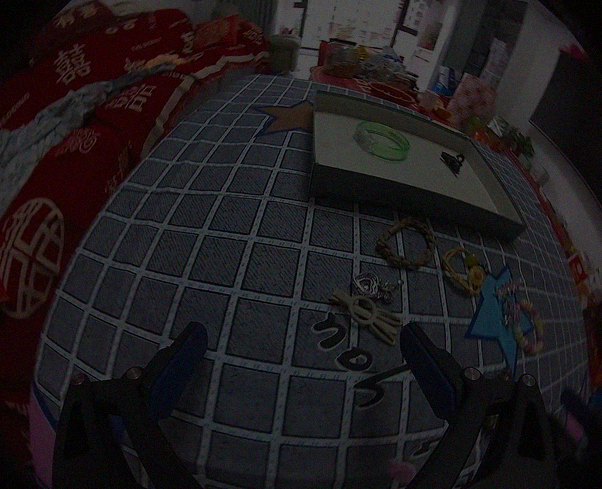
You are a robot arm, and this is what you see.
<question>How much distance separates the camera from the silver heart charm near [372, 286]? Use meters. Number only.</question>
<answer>0.156</answer>
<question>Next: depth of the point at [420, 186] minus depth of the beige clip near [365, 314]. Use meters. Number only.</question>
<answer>0.087</answer>
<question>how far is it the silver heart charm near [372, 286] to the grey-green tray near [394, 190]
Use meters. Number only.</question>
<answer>0.087</answer>
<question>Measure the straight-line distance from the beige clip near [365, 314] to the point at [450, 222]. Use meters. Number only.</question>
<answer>0.151</answer>
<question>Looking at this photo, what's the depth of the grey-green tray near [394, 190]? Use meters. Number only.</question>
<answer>0.181</answer>
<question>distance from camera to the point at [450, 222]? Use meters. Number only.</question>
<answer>0.208</answer>
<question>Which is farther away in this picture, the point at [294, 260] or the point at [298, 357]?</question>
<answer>point at [294, 260]</answer>
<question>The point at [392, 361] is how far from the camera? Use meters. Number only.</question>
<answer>0.132</answer>
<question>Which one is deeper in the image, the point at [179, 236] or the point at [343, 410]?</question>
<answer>point at [179, 236]</answer>
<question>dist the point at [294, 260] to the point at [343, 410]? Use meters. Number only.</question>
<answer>0.104</answer>
